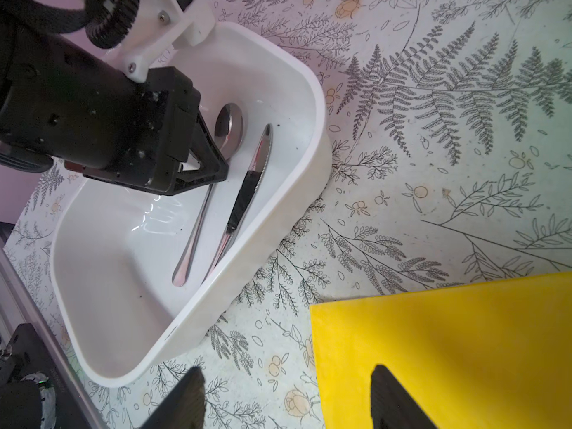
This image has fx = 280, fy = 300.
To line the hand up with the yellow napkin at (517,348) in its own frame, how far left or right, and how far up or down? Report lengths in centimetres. right 12.7 centimetres, down 3.7 centimetres
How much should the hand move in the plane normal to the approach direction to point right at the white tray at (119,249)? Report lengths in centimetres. left 17.0 centimetres, down 6.2 centimetres
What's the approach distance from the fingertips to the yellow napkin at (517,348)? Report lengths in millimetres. 44 millimetres
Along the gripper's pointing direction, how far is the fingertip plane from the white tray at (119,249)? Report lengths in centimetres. 18.4 centimetres
